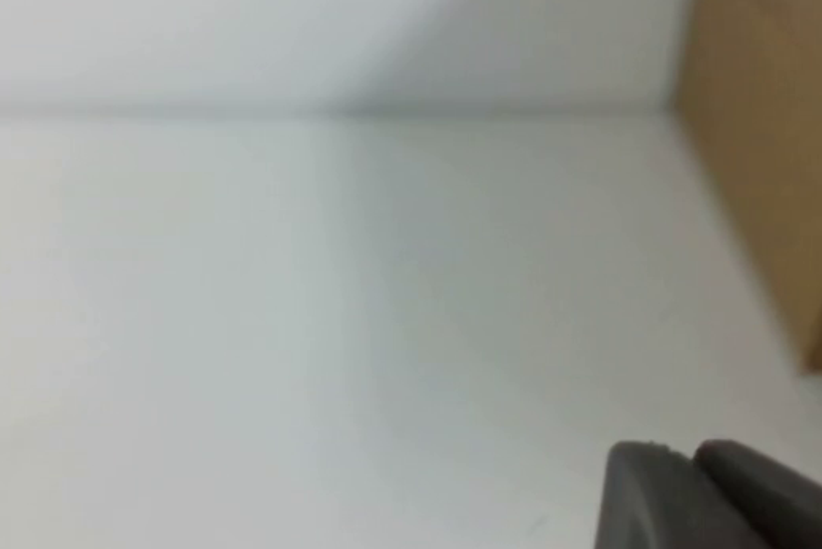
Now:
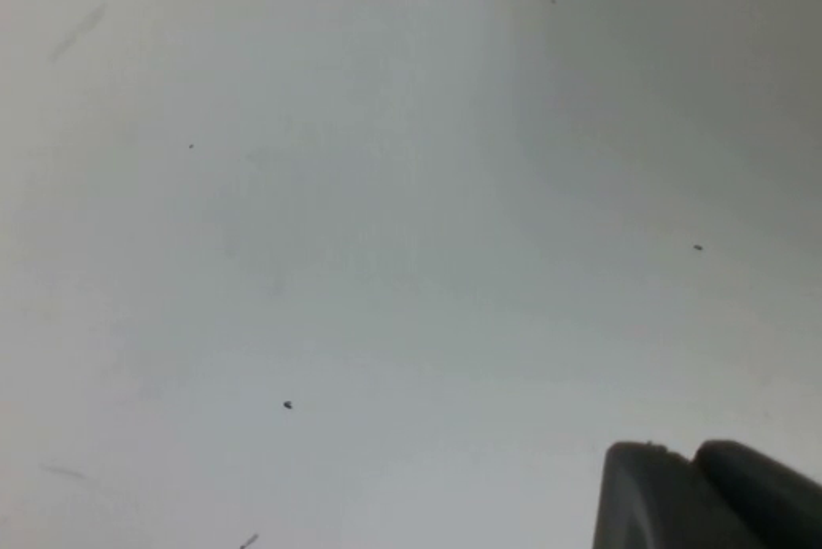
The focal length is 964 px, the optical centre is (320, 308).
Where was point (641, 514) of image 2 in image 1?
on the gripper
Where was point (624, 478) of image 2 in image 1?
on the gripper
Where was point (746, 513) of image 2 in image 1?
on the gripper
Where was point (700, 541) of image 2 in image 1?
on the gripper
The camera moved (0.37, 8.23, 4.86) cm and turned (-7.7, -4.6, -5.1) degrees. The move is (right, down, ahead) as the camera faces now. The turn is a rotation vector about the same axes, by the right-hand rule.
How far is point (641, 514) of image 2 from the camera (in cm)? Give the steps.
Same point in image 1: it moves with the camera, so can't triangulate
Depth ≈ 9.9 cm
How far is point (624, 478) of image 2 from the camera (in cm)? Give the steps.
Same point in image 1: it moves with the camera, so can't triangulate
Depth ≈ 10.8 cm
